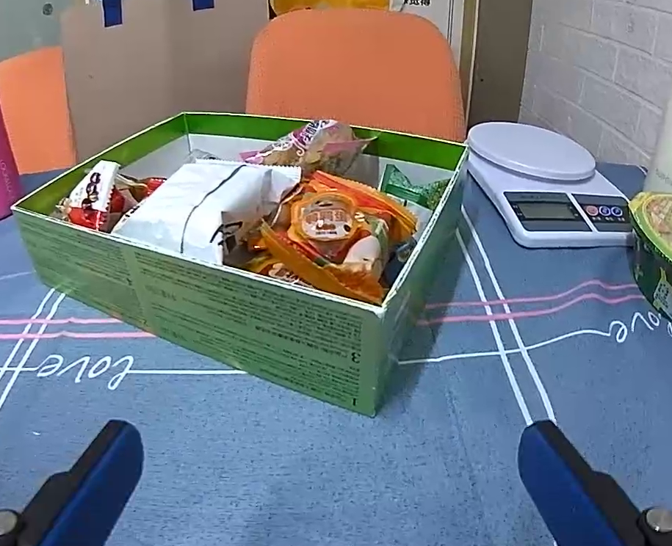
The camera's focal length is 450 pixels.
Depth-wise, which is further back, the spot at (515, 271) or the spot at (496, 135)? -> spot at (496, 135)
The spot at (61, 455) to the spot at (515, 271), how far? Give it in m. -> 0.309
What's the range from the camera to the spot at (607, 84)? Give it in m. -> 0.633
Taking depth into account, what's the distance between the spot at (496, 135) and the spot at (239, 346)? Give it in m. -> 0.358
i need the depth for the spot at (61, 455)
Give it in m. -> 0.184
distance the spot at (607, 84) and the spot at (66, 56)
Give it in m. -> 1.009
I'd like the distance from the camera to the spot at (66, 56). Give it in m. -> 0.707
